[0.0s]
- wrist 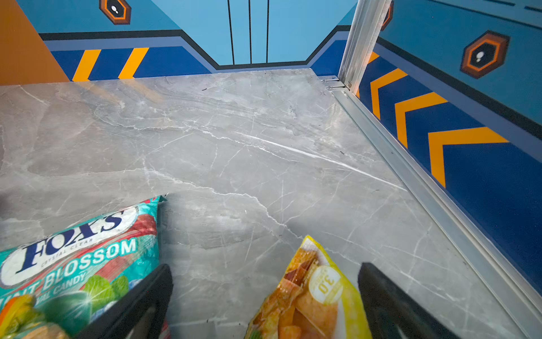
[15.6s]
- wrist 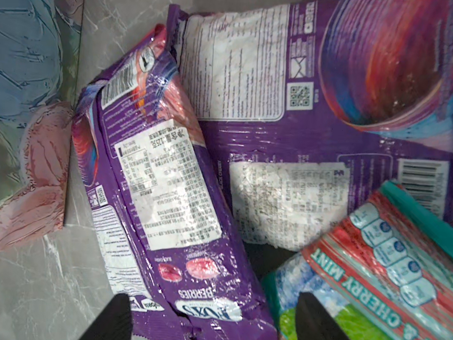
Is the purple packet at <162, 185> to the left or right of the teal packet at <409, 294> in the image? left
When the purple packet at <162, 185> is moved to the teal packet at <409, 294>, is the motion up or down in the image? down
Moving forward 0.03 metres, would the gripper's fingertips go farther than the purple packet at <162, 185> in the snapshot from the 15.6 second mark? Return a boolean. false
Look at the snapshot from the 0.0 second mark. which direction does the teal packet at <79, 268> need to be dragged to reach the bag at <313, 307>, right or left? right
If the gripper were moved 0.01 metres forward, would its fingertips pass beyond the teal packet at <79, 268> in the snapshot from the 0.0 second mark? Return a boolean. false
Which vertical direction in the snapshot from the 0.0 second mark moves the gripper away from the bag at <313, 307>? up
